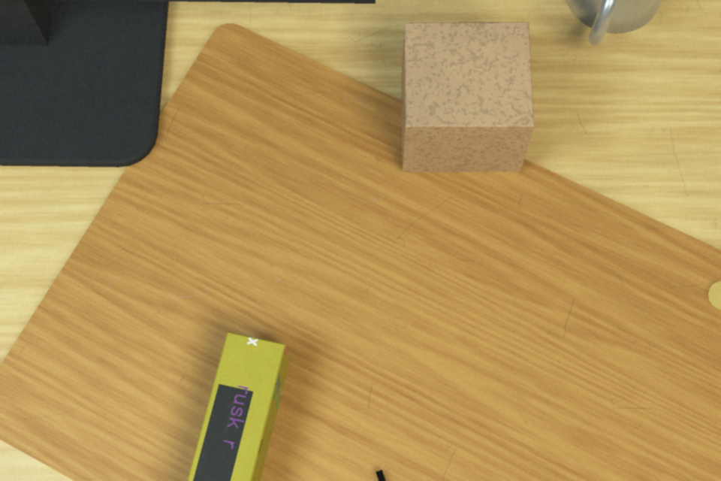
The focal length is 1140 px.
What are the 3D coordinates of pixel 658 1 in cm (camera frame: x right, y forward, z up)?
(21.2, 81.2, 17.0)

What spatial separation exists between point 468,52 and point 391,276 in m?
0.157

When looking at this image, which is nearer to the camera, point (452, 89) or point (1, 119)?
point (452, 89)

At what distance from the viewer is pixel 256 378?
27.79 inches

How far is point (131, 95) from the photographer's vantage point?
31.83 inches

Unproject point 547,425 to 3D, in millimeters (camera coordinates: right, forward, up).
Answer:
(121, 739, -120)

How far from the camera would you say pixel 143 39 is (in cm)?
82.3

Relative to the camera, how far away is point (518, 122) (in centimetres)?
72.7

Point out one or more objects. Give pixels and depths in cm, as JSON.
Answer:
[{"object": "box", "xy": [466, 97], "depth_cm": 73.3}]

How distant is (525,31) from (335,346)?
241 millimetres

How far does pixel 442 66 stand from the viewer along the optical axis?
74.1cm

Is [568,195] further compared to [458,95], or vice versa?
[568,195]

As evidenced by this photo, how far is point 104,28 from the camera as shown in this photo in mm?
826

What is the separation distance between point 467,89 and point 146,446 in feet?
1.015

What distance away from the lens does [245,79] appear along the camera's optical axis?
82.3cm

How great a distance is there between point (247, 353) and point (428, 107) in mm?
194

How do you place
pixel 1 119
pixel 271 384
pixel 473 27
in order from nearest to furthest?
pixel 271 384, pixel 473 27, pixel 1 119

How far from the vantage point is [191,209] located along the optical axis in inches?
31.11
